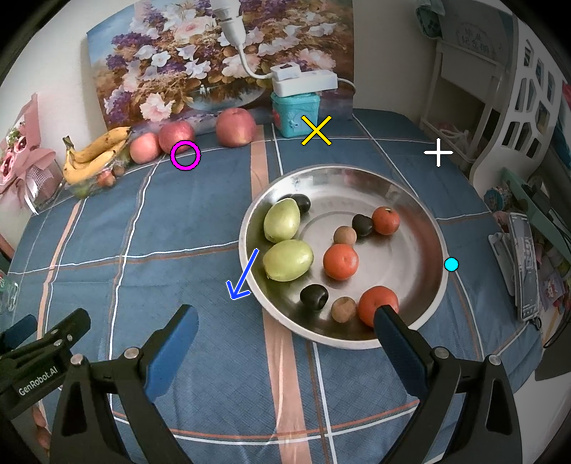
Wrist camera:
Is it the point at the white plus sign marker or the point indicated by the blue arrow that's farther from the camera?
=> The point at the white plus sign marker
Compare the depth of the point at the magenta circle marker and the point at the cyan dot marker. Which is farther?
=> The point at the magenta circle marker
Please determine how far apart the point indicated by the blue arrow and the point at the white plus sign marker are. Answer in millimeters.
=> Roughly 507 millimetres
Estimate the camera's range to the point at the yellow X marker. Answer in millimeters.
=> Roughly 391 millimetres
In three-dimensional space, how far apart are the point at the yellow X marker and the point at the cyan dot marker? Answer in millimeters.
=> Roughly 340 millimetres
